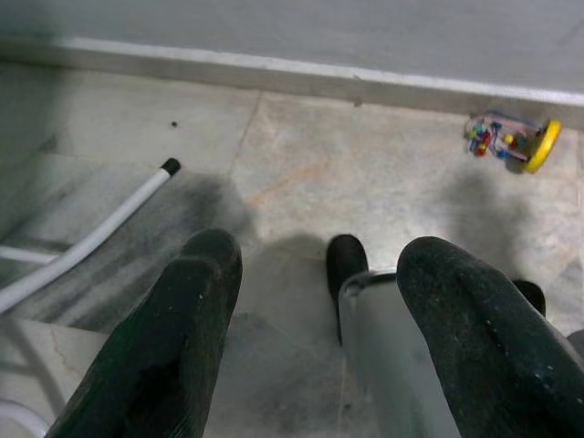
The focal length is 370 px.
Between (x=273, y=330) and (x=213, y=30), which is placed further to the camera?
(x=273, y=330)

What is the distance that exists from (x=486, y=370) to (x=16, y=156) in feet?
3.141

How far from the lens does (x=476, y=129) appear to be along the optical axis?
0.628m

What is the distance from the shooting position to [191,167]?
69.5cm

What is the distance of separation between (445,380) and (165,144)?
2.308 ft

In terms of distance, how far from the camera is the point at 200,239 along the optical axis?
0.297 feet

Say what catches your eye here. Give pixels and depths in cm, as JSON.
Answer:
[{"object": "floor", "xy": [364, 183], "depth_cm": 65.5}]

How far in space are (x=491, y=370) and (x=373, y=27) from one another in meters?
0.506

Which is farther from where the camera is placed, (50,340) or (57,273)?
(50,340)

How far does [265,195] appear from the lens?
0.675 meters

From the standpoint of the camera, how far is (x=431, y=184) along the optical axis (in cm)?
64.1

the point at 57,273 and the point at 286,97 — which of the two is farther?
the point at 286,97

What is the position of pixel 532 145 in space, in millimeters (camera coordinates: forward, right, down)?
(595, 384, -115)

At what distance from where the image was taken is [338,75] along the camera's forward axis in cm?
59.6

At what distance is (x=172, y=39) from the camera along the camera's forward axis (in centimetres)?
59.4

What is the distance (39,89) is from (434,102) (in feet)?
2.667

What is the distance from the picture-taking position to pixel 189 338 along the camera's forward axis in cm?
6.0

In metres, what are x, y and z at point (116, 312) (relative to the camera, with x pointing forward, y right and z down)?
(0.680, -0.323, 0.174)
